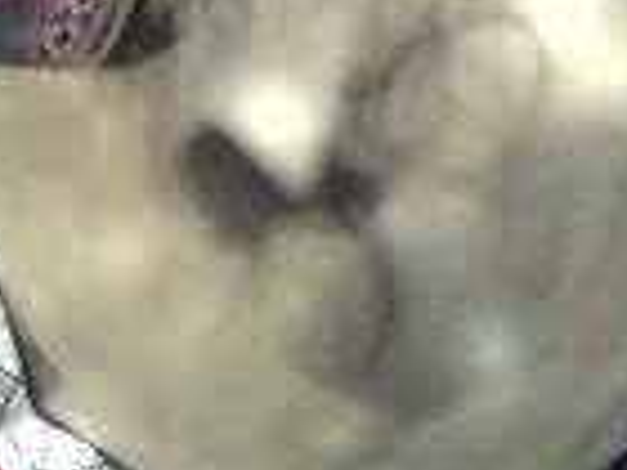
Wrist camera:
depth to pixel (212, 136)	11cm
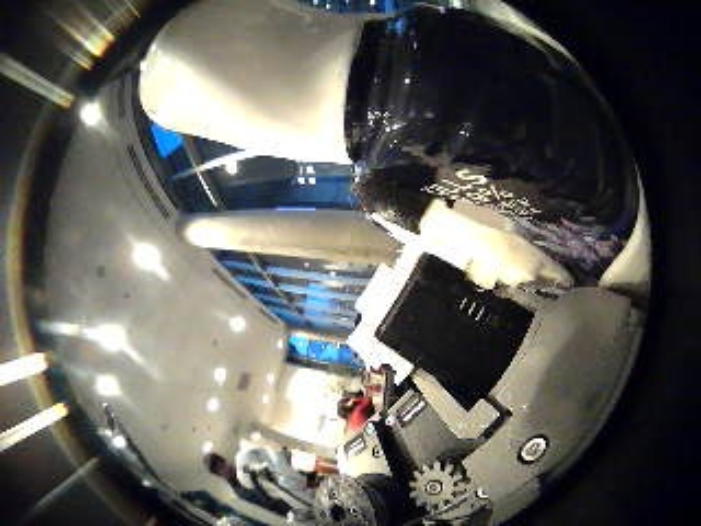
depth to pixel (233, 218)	190cm
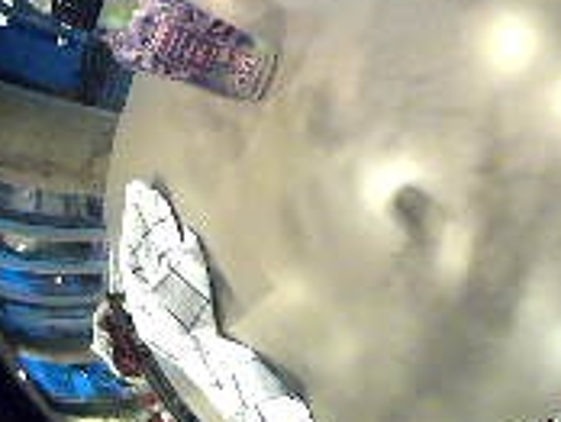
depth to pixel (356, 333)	19cm
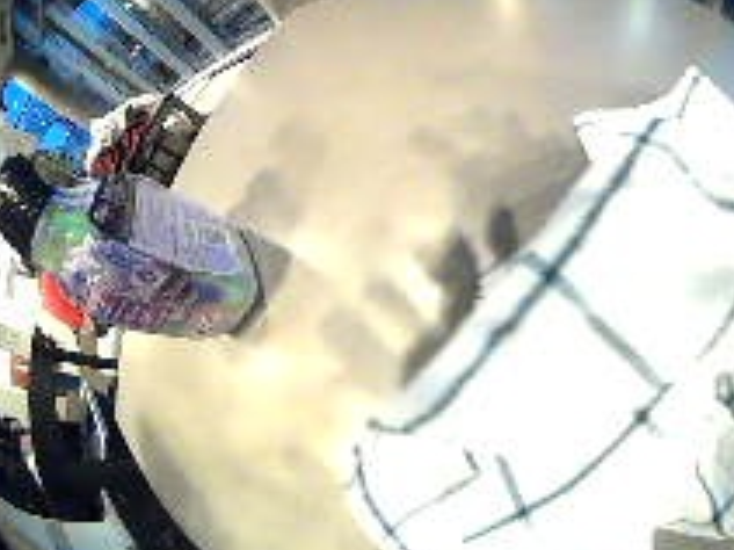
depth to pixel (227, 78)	139cm
